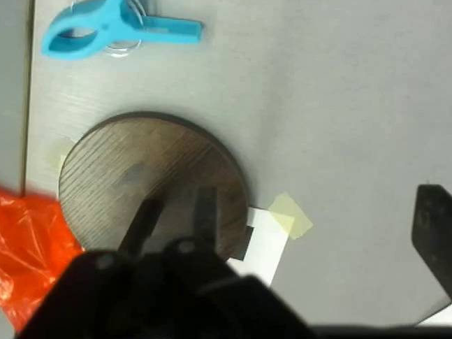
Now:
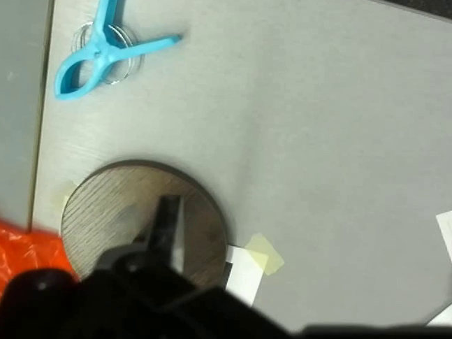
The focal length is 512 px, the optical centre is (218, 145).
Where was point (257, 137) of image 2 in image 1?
[284, 82]
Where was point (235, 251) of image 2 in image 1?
[257, 213]
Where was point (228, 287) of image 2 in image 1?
[249, 253]
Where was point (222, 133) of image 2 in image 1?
[243, 78]
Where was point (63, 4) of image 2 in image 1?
out of view
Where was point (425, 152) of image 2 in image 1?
out of view
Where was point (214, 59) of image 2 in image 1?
out of view
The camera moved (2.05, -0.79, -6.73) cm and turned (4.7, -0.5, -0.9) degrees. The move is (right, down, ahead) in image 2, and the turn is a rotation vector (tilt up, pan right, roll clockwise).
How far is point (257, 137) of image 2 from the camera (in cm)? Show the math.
Same point in image 1: (284, 82)
Lens distortion: small
With the camera's turn undone = (284, 82) rotated by (-4.7, 0.5, 0.9) degrees = (289, 125)
Disparity in x = 289 - 257 = 32 px
Pixels from centre = 289 - 218 = 71 px
Depth = (focal length * move right - pixels from centre * move ahead) / disparity = (512 * 2.05 - 71 * (-6.73)) / 32 = (1049.6 - (-477.83)) / 32 = 1527.43 / 32 = 47.7 cm
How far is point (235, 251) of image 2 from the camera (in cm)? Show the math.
Same point in image 1: (257, 213)
Lens distortion: small
With the camera's turn undone = (257, 213) rotated by (-4.7, 0.5, 0.9) degrees = (261, 257)
Disparity in x = 261 - 235 = 26 px
Pixels from centre = 261 - 218 = 43 px
Depth = (focal length * move right - pixels from centre * move ahead) / disparity = (512 * 2.05 - 43 * (-6.73)) / 26 = (1049.6 - (-289.39)) / 26 = 1338.99 / 26 = 51.5 cm
